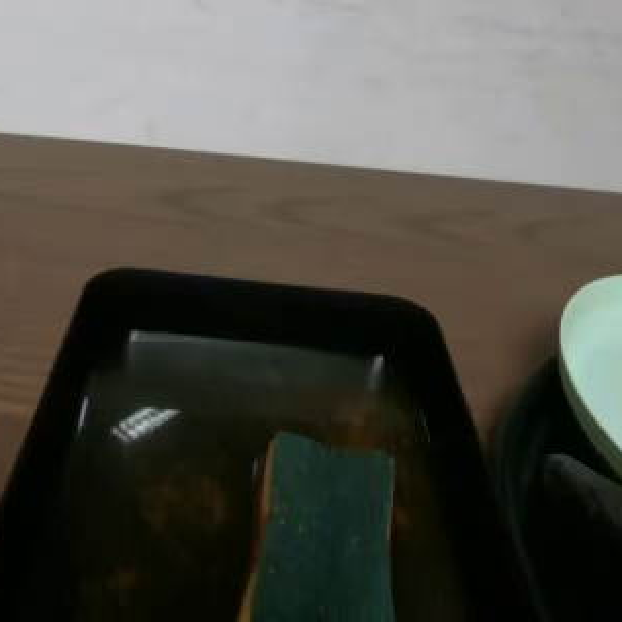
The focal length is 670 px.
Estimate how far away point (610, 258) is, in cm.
52.3
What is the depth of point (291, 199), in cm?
55.2
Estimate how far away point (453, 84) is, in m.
0.58
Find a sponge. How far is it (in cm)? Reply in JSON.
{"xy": [322, 580], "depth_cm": 22.7}
